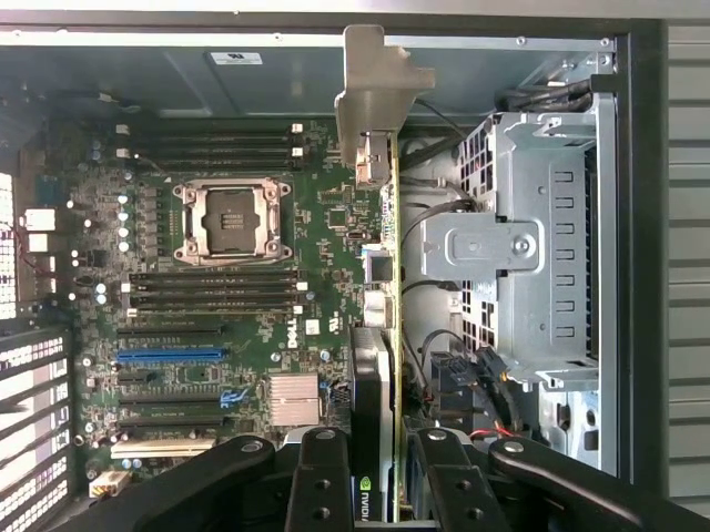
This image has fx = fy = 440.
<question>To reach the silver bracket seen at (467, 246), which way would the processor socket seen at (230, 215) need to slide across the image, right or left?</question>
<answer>right</answer>
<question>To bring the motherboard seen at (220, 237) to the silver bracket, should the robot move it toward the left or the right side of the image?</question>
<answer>right</answer>
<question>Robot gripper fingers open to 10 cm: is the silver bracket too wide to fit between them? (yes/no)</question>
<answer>no</answer>
